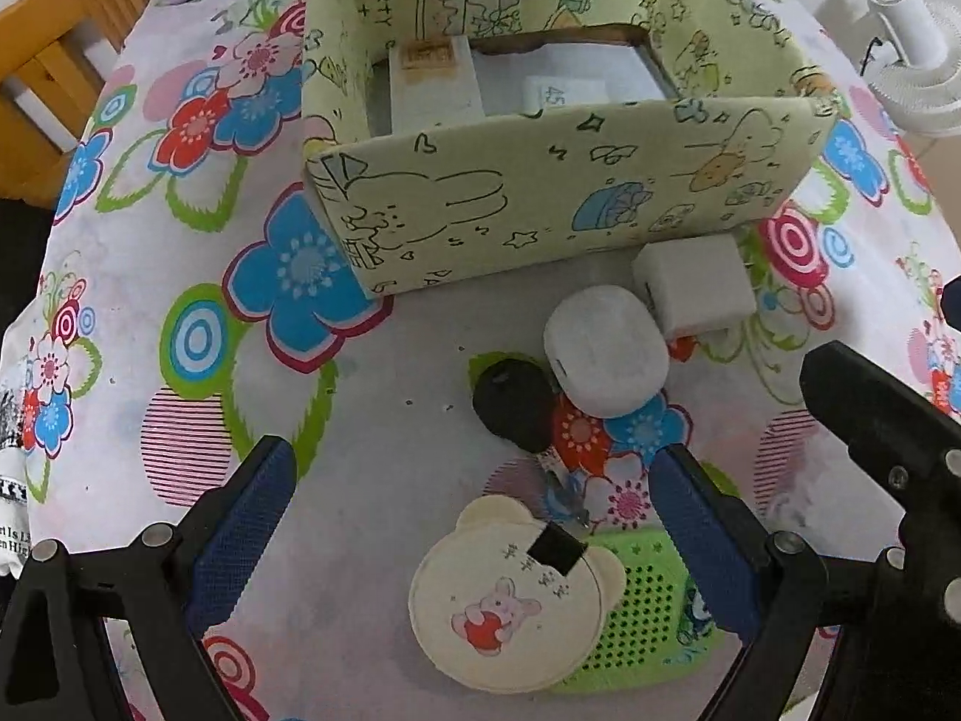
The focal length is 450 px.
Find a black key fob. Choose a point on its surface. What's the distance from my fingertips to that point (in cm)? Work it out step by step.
Where the fingertips would meet: pixel (468, 431), depth: about 13.1 cm
Black key fob: pixel (513, 399), depth: about 17.9 cm
Ahead = object depth - fingertip depth = 17.9 - 13.1 = 4.8 cm
Right of the fingertips: about 1.8 cm
Down from the fingertips: about 0.0 cm
Total distance = sqrt(ahead^2 + right^2 + down^2) = sqrt(4.8^2 + 1.8^2 + 0.0^2) = 5.1 cm
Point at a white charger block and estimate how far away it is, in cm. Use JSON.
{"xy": [692, 287], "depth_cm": 17.3}
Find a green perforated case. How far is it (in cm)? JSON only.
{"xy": [643, 609], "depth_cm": 14.4}
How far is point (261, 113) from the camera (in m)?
0.239
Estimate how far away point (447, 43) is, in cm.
21.2
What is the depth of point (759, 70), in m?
0.153
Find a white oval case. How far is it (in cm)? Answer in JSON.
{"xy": [604, 354], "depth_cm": 16.9}
